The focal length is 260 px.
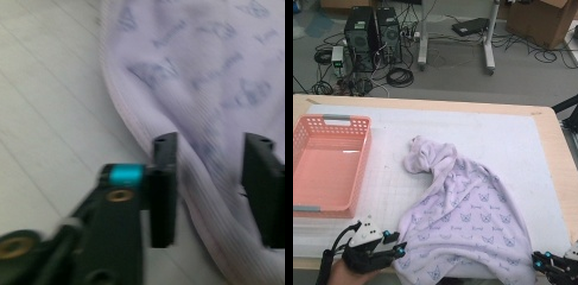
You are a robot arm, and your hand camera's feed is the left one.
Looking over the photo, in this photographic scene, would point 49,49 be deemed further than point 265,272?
Yes

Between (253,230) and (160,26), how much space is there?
130mm

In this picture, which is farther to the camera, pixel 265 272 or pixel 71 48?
pixel 71 48

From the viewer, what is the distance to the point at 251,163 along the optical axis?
0.280ft

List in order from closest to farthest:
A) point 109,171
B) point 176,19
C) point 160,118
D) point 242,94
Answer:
1. point 109,171
2. point 160,118
3. point 242,94
4. point 176,19

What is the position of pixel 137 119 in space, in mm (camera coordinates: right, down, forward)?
(-2, -10, 109)

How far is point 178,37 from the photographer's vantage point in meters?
0.157

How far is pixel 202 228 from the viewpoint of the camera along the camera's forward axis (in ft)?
0.297

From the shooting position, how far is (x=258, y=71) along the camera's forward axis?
0.495 feet

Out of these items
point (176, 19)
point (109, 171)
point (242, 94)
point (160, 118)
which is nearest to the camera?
point (109, 171)

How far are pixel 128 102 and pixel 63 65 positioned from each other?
0.209 ft

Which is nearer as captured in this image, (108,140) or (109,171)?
(109,171)

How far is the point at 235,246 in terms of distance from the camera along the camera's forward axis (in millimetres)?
84

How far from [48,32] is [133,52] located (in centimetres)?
6.5

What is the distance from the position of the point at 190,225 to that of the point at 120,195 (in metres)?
0.034

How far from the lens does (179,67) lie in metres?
0.139

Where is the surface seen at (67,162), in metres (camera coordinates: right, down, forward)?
(-0.033, 0.009, 0.123)

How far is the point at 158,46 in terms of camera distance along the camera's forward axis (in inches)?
5.86

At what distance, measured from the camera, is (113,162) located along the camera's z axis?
0.122m

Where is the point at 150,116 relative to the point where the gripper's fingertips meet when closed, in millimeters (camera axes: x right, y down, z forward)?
(-25, -18, 2)

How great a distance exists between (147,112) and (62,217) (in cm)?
5.5

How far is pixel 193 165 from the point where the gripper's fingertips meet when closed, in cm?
1.6

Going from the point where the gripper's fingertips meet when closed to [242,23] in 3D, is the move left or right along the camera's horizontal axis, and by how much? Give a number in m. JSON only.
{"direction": "right", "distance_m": 0.041}

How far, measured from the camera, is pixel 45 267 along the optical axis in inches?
2.12

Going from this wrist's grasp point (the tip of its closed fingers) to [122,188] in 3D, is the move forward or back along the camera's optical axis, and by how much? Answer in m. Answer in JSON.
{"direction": "back", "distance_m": 0.037}

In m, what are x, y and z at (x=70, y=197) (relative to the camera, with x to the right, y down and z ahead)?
(-0.029, 0.023, 0.114)

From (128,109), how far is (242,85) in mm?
72
